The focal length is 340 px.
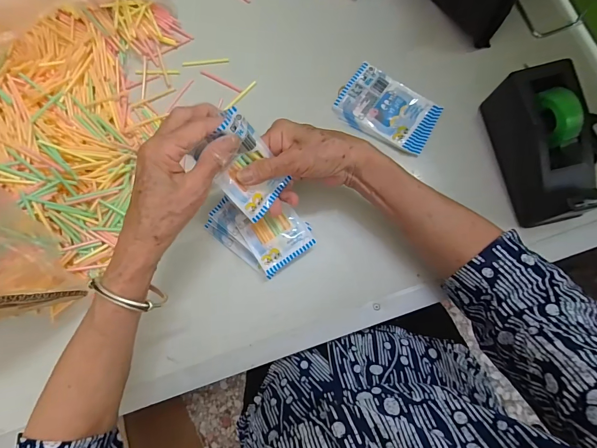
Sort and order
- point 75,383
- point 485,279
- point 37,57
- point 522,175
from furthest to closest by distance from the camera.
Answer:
1. point 37,57
2. point 522,175
3. point 485,279
4. point 75,383

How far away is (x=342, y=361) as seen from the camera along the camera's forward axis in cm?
39.3

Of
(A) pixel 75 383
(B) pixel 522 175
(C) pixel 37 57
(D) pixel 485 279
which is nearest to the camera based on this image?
(A) pixel 75 383

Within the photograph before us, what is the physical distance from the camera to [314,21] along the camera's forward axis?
1.550 feet

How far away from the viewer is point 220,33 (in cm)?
50.9

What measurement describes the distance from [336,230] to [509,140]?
0.20m

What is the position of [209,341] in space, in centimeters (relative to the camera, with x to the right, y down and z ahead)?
(-10.4, 13.7, 38.8)

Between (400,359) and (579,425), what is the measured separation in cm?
19.2

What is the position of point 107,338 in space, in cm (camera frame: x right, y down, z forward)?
(-15.3, 9.2, 26.3)

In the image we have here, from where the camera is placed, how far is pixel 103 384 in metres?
0.27

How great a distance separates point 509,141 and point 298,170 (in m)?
0.23

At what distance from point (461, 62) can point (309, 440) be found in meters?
0.44

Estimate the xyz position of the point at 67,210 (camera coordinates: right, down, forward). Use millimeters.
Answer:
(-276, -16, 391)

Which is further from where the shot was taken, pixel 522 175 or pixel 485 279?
pixel 522 175

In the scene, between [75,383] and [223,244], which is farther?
[223,244]

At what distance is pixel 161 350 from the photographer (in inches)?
15.16

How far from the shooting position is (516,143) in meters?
0.36

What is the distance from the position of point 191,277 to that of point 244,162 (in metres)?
0.16

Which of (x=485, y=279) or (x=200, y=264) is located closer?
(x=485, y=279)

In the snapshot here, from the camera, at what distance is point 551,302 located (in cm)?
28.0

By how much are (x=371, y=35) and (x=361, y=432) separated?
18.12 inches

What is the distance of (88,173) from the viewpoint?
0.41 metres

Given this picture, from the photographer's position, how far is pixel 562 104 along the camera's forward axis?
31.4 centimetres
